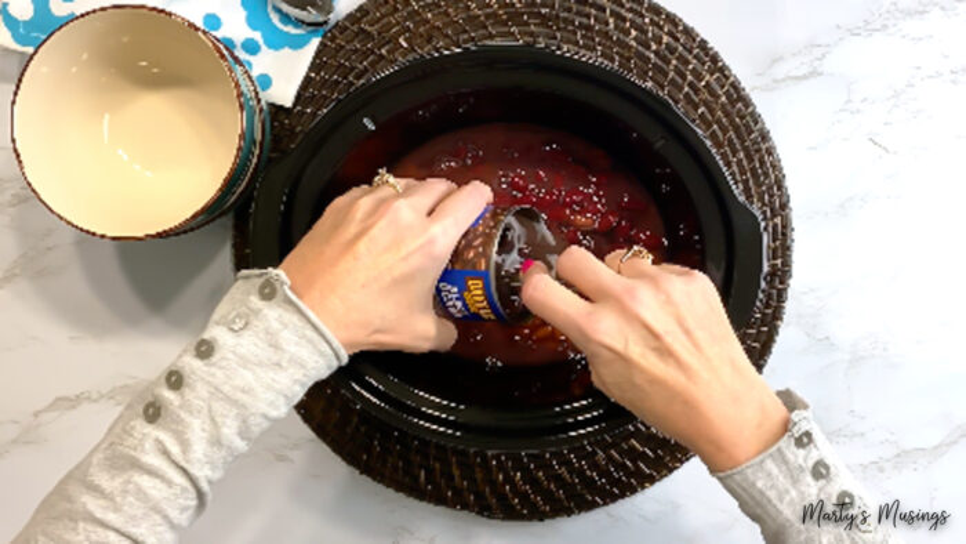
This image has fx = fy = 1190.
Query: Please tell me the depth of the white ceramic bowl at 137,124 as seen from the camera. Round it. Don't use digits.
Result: eighty-two centimetres
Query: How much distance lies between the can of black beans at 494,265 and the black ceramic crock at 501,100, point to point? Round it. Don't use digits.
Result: twelve centimetres
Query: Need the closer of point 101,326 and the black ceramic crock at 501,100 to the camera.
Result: the black ceramic crock at 501,100
